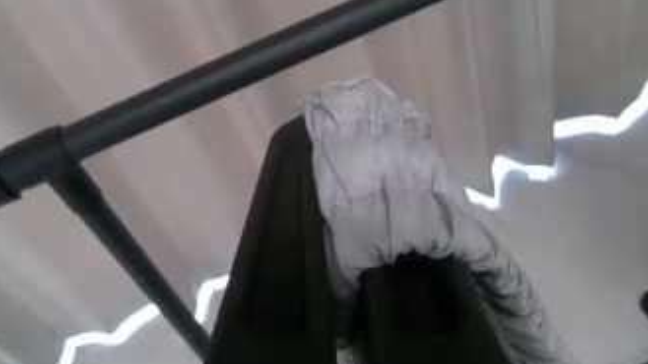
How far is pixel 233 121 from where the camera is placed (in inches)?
50.62

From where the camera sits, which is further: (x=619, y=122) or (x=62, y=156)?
(x=619, y=122)

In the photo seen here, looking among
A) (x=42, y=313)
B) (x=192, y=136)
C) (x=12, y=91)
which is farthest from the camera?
(x=42, y=313)

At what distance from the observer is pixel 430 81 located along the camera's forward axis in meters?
1.393

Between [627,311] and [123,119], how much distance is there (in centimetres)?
130.3

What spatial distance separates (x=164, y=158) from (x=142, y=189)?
10.4cm

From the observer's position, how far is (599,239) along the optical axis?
1518 mm

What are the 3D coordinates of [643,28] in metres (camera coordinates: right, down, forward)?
(0.733, -0.357, 1.515)

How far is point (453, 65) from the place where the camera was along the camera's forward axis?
137.3cm

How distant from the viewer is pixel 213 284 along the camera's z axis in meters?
1.604

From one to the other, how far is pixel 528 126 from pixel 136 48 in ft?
3.152

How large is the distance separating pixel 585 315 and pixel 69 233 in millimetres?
1105

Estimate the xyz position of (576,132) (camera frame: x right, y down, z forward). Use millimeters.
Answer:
(645, -129, 1693)

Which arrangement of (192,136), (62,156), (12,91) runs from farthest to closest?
(192,136) > (12,91) > (62,156)

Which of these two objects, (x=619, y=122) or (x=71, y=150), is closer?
(x=71, y=150)

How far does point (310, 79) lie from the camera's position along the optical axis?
1249mm

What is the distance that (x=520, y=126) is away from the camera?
5.189ft

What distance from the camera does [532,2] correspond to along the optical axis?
1.325 meters

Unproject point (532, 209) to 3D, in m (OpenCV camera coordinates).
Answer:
(0.505, 0.065, 1.606)

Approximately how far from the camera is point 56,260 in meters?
1.368

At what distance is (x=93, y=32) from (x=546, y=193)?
3.733 feet

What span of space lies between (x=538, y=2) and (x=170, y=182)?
2.774ft

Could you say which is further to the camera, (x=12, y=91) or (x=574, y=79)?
(x=574, y=79)
